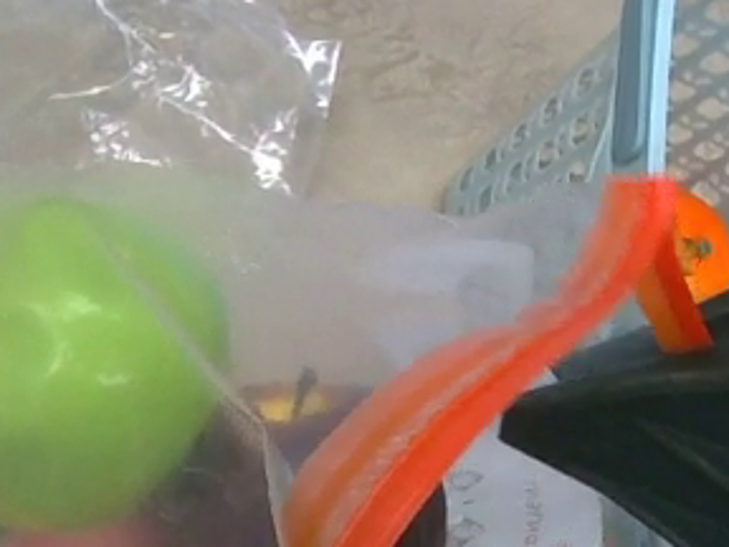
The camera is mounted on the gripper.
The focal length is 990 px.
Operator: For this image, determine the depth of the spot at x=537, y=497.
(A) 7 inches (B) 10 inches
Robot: (B) 10 inches
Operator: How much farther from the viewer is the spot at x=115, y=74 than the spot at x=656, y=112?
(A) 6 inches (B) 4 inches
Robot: (B) 4 inches
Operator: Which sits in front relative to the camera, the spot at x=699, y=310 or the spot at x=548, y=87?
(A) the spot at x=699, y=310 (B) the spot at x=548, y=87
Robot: (A) the spot at x=699, y=310
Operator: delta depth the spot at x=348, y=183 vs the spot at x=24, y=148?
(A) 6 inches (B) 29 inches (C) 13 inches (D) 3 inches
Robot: (D) 3 inches
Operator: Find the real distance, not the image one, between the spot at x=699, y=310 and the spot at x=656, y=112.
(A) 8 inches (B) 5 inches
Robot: (B) 5 inches
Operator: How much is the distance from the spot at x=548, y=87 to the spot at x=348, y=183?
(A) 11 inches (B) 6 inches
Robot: (B) 6 inches
